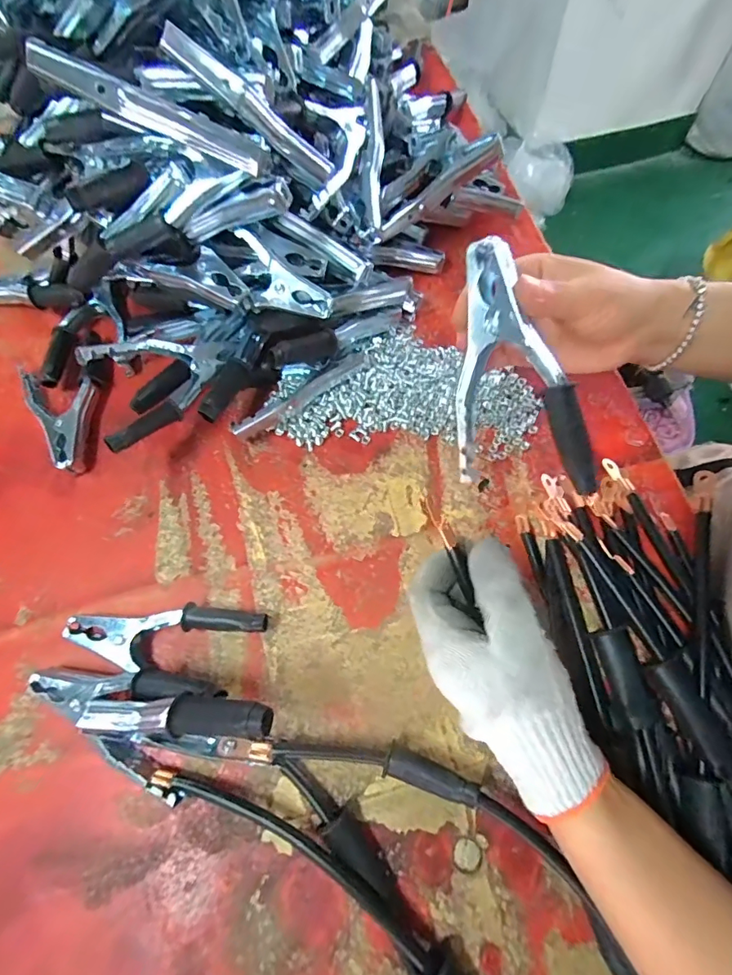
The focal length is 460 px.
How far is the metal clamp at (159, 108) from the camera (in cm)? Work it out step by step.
Opposite edges: (24, 52), (269, 165)
Physical size: about 17.0 cm
Size in the image = sqrt((269 - 24)^2 + (165 - 52)^2) = 270 px
Distance from the camera = focal length * physical size / size in the image = 460 * 17.0 / 270 = 29.0 cm
